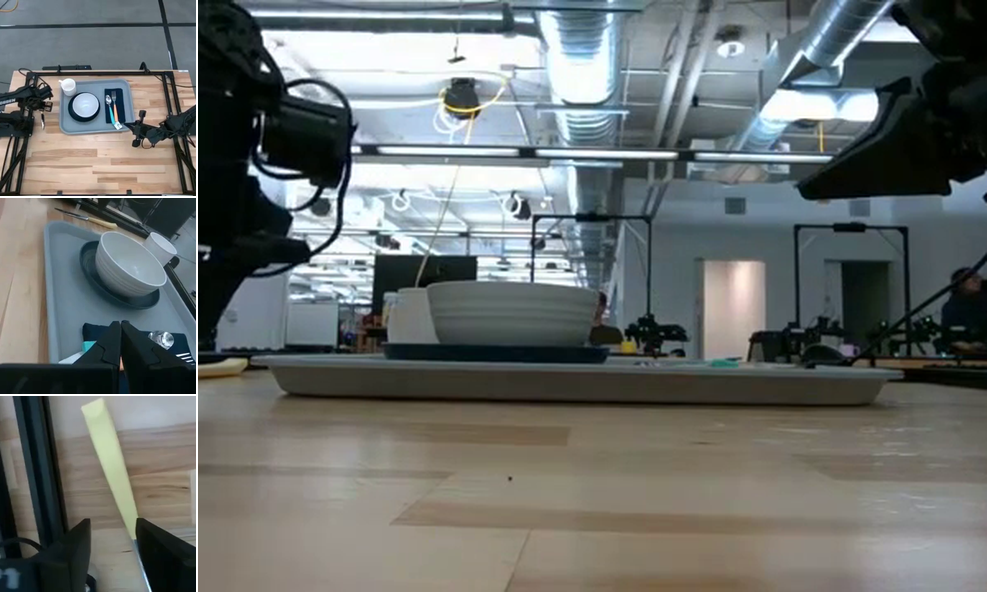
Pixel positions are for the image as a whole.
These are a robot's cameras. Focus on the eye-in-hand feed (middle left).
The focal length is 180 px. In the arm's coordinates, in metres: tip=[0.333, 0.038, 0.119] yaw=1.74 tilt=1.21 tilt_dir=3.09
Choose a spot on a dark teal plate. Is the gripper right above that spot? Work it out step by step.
Dark teal plate: pixel (91, 279)
Spot straight below the gripper: (50, 390)
Gap right in the image: about 0.027 m
Gap up in the image: about 0.179 m
Image right, in the arm's axes = (cos(yaw), sin(yaw)) = (cos(1.74), sin(1.74)) = (-0.168, 0.986)
Image up, in the arm's axes = (-sin(yaw), cos(yaw)) = (-0.986, -0.168)
Move = gap right * image right + gap up * image up = 0.027 * (-0.168, 0.986) + 0.179 * (-0.986, -0.168) = (-0.181, -0.003) m
Target = tip + move = (0.333, 0.038) + (-0.181, -0.003) = (0.152, 0.035) m
Distance to move = sqrt((-0.181)^2 + (-0.003)^2) = 0.181 m
Lined up (within 0.02 m)? 0.181 >= 0.02, so no
